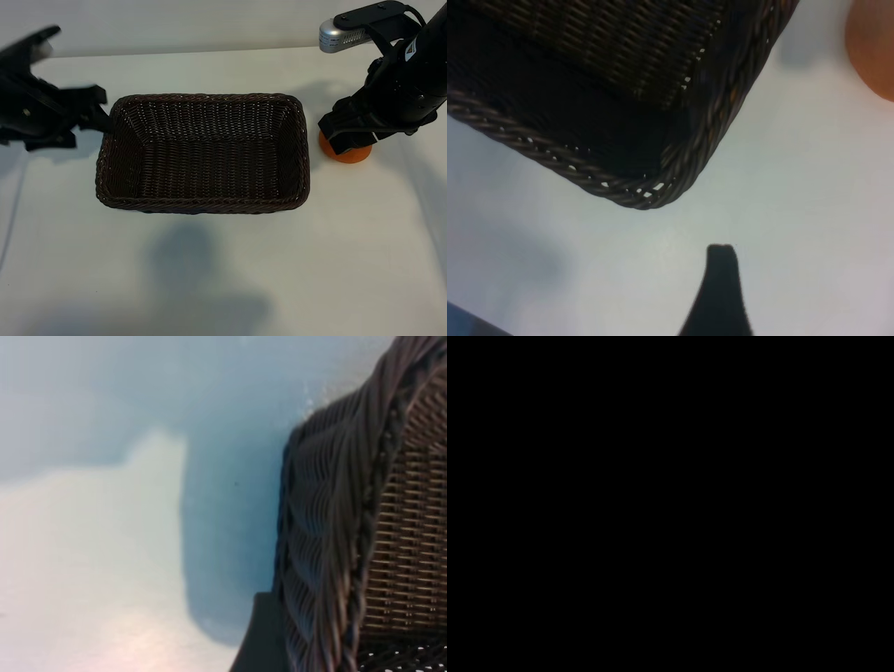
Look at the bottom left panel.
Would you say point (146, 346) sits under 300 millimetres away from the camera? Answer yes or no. Yes
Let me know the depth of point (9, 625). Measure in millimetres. 161 millimetres from the camera.
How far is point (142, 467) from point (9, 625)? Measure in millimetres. I get 91 millimetres.
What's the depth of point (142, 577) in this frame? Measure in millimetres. Approximately 183 millimetres.
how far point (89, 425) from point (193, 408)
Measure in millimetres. Straight line: 50 millimetres.
